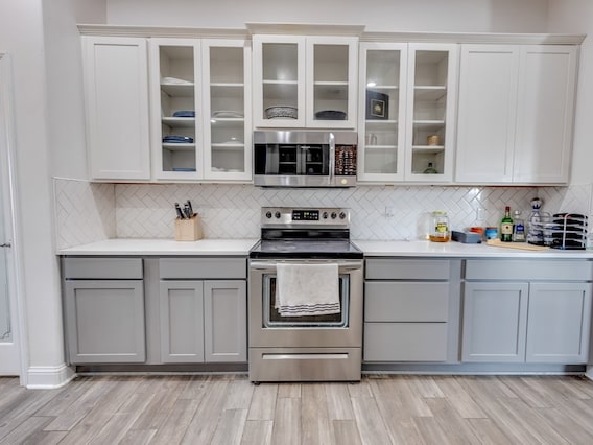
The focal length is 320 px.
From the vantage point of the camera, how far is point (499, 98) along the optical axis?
240 cm

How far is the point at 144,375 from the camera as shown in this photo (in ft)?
7.70

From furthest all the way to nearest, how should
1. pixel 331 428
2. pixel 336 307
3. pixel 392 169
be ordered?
pixel 392 169 > pixel 336 307 > pixel 331 428

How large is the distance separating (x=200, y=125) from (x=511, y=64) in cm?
245

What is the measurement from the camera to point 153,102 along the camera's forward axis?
248 centimetres

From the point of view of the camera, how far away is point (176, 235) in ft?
8.82

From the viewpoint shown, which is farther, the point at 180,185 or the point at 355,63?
the point at 180,185

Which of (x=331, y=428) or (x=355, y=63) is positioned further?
(x=355, y=63)

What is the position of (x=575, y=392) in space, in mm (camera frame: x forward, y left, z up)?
(2067, -1898, -1152)

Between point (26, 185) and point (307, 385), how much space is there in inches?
89.7

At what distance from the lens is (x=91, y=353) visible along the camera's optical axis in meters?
2.26

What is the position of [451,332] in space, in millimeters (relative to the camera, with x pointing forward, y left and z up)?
(2207, -1107, -784)

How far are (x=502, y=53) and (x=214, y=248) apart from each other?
2.64 meters

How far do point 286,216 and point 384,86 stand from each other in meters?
1.32

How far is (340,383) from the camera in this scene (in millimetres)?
2196

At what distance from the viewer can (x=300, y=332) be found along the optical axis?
2.17m

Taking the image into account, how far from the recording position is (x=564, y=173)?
7.93ft

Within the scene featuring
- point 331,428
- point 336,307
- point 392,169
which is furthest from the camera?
point 392,169

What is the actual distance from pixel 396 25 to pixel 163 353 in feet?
10.5

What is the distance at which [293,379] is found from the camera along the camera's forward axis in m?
2.19

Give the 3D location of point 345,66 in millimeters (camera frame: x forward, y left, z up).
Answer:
(2402, -374, 1192)

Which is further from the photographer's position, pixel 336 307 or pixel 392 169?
pixel 392 169

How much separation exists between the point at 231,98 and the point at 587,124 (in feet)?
8.96
